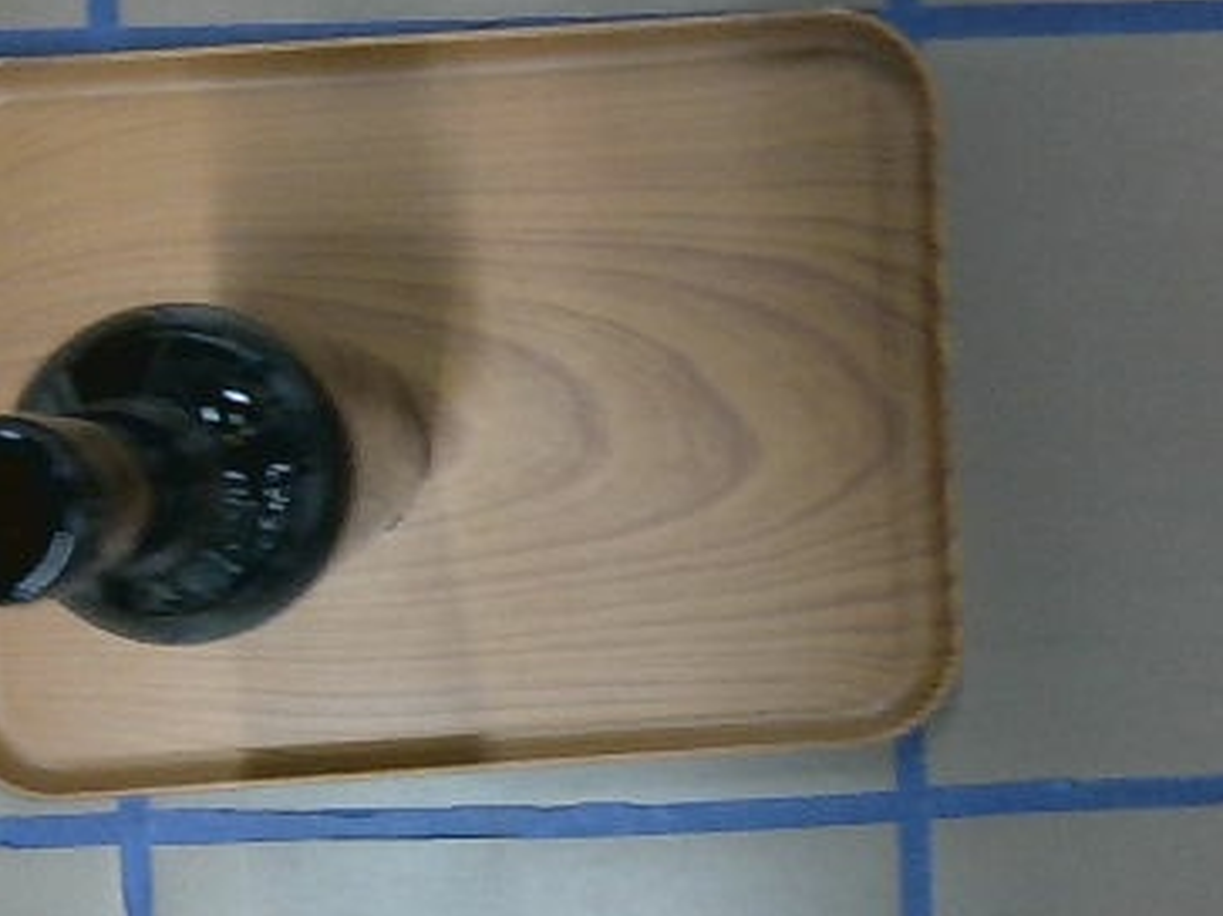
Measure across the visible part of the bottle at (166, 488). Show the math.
Real size ≈ 6.9 cm
Edge pixels: (63, 349), (264, 619)
Apparent size = √((264 - 63)² + (619 - 349)²) = 337 px
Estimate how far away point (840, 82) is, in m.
0.474
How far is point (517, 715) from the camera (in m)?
0.486
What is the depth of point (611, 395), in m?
0.480
